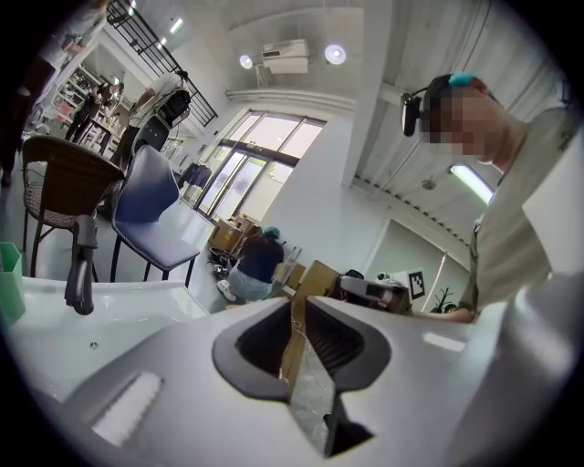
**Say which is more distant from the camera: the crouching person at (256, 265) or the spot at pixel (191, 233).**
The spot at pixel (191, 233)

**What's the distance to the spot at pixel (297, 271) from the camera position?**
Approximately 8 feet

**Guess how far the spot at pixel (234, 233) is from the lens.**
Approximately 7 feet

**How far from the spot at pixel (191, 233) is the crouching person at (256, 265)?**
Approximately 7 feet

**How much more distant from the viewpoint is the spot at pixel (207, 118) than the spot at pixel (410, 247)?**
Approximately 5 feet

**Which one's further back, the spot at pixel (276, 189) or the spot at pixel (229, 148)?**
The spot at pixel (229, 148)

